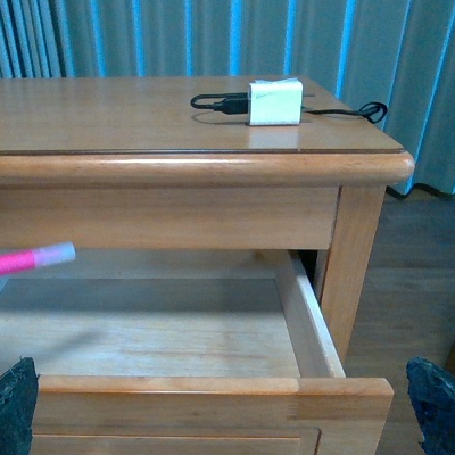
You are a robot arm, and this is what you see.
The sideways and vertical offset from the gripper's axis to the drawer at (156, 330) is 3.2 cm left and 22.4 cm down.
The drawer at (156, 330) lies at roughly 47.4 cm from the camera.
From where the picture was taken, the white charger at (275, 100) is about 41.6 cm away.
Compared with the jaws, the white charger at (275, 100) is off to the right.
